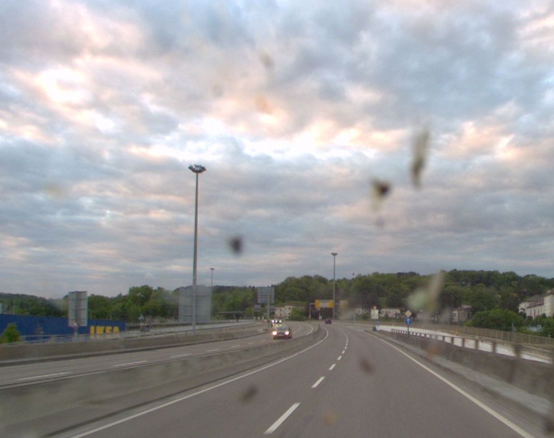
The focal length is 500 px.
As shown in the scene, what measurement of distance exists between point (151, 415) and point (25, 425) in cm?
200

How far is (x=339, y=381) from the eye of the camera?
551 inches

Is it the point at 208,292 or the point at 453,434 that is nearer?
the point at 453,434

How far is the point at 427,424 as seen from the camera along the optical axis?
7206mm

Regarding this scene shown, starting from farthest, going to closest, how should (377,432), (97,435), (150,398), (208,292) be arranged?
(208,292), (150,398), (97,435), (377,432)

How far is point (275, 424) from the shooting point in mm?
7792

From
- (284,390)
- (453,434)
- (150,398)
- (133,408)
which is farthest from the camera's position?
(284,390)

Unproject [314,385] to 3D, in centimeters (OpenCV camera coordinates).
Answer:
(104, 446, 1328)

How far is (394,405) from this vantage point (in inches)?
358

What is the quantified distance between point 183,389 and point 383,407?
19.6 ft

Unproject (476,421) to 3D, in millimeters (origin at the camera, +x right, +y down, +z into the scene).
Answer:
(3194, 3138, 7192)

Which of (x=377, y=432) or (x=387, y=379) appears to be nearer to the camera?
(x=377, y=432)

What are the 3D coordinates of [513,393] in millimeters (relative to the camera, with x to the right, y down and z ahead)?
(4639, 3292, 8785)

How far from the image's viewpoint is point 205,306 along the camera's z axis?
5212cm

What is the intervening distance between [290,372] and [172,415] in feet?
28.9

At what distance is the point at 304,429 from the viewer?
7218mm

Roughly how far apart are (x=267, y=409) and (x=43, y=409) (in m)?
3.77

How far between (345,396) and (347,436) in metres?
4.18

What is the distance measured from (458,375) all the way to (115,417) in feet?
31.7

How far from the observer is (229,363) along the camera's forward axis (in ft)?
64.8

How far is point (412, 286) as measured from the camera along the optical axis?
38.5m

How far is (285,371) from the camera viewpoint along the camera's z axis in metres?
18.3
